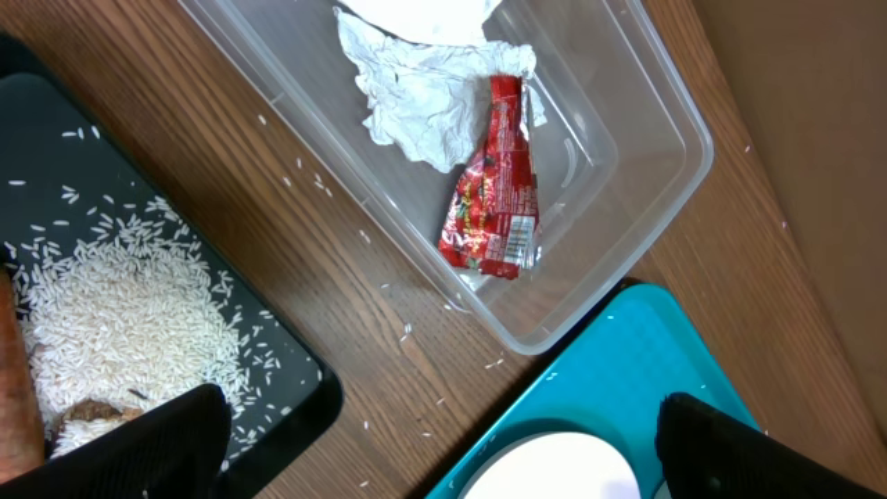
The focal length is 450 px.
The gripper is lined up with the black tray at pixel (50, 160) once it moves 216 millimeters left and 10 millimeters up.
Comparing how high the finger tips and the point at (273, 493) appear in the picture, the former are higher.
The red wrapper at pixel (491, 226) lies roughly 227 millimeters from the fingertips.
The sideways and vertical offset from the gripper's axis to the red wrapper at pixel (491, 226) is 33 millimeters right and 51 millimeters down.
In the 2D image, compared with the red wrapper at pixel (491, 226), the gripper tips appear lower.
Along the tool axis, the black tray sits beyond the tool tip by 170 millimeters.
